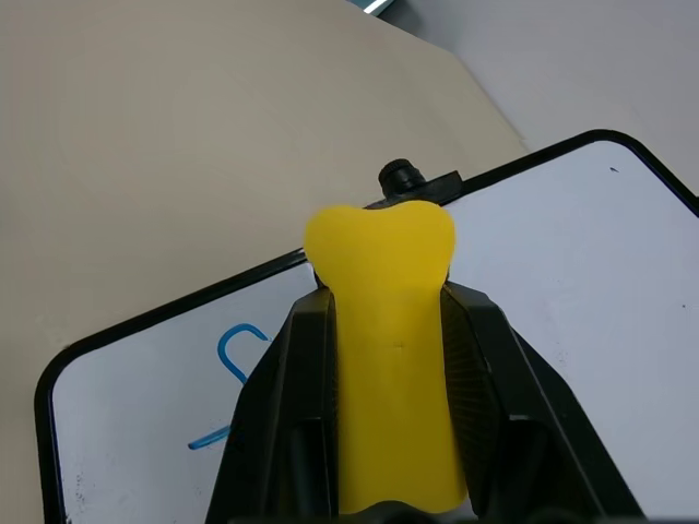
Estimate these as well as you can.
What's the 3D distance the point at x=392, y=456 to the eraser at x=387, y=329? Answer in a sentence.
The point at x=392, y=456 and the eraser at x=387, y=329 are 0.025 m apart.

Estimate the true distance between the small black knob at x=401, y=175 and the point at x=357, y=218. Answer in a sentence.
A straight line from the small black knob at x=401, y=175 to the point at x=357, y=218 would be 0.036 m long.

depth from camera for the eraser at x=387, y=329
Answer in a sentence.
In camera coordinates, the eraser at x=387, y=329 has a depth of 0.092 m.

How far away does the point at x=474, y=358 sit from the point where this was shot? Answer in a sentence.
The depth of the point at x=474, y=358 is 0.071 m.

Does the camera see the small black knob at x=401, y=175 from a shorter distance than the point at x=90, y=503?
no

